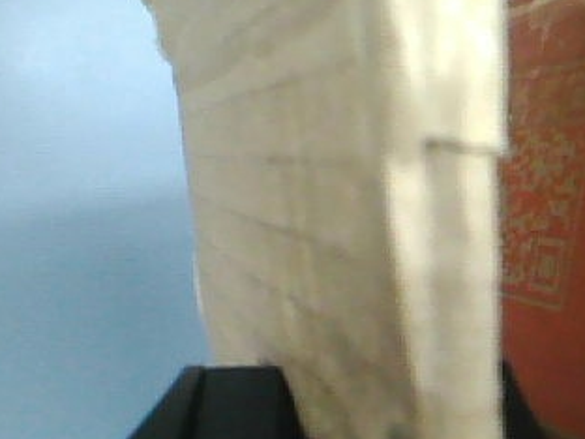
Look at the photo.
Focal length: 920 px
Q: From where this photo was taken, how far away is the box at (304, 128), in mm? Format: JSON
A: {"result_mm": 93}
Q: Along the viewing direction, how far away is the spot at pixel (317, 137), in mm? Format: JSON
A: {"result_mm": 89}
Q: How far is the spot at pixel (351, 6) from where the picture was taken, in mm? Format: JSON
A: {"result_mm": 73}
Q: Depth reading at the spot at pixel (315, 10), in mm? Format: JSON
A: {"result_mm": 82}
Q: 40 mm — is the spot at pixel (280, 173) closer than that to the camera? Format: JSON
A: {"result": false}
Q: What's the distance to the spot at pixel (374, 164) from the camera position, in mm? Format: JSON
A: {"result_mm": 73}
